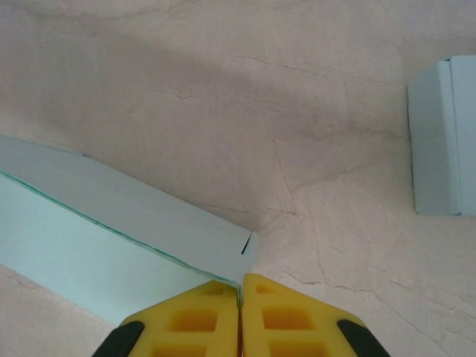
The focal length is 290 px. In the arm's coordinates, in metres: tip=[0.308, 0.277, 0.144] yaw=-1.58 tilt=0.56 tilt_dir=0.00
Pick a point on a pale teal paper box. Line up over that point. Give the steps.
Pale teal paper box: pixel (442, 93)
Going straight down, the gripper lands at: (238, 242)
Error right in the picture ≈ 0.131 m
Error up in the picture ≈ 0.098 m
Picture right, in the arm's axes = (cos(yaw), sin(yaw)) = (cos(-1.58), sin(-1.58)) = (-0.009, -1.000)
Picture up, in the arm's axes = (-sin(yaw), cos(yaw)) = (1.000, -0.009)
Move = error right × picture right + error up × picture up = 0.131 × (-0.009, -1.000) + 0.098 × (1.000, -0.009) = (0.097, -0.132) m
Target = tip + move = (0.308, 0.277) + (0.097, -0.132) = (0.405, 0.145) m
Length of the move = √(0.097² + (-0.132)²) = 0.164 m
Lined up to begin with (within 0.02 m)? 0.164 ≥ 0.02, so no
